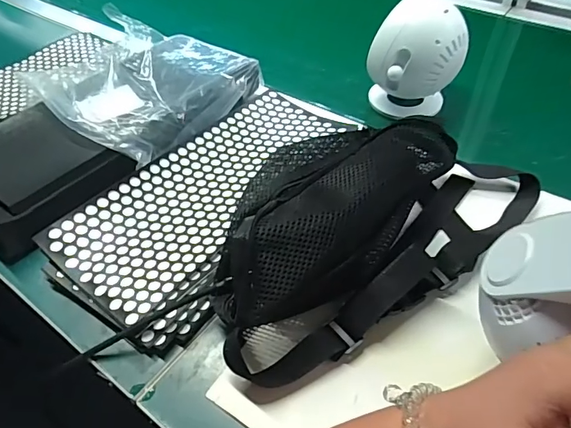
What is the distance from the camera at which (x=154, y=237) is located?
0.421 m

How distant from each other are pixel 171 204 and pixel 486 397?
339mm

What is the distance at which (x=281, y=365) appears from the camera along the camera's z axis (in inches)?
13.07

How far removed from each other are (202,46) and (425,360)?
19.22 inches

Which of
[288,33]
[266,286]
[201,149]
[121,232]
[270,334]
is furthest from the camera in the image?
[288,33]

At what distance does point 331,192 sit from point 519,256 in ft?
0.506

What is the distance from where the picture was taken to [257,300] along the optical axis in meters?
0.314

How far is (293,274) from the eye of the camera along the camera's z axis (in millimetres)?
320

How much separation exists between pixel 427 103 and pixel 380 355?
365mm

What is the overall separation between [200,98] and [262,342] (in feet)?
0.975

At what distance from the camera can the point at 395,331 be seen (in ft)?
1.177

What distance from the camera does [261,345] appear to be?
35.3 centimetres

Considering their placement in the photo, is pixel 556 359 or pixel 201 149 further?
pixel 201 149

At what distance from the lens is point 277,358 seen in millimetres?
345

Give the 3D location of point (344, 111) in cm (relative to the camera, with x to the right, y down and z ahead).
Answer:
(7.5, -13.1, 57.5)

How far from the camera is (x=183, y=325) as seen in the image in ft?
1.182

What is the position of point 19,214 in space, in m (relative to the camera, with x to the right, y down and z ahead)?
(-0.245, 0.000, 0.414)

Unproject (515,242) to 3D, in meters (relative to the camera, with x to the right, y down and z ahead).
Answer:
(0.132, 0.017, 0.257)

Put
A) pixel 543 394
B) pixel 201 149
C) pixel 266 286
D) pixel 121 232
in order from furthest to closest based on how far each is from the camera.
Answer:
pixel 201 149 > pixel 121 232 > pixel 266 286 > pixel 543 394

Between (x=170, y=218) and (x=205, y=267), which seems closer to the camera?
(x=205, y=267)

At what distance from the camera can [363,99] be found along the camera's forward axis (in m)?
0.600

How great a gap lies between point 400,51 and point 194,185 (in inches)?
10.58

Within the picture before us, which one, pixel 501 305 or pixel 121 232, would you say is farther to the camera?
pixel 121 232
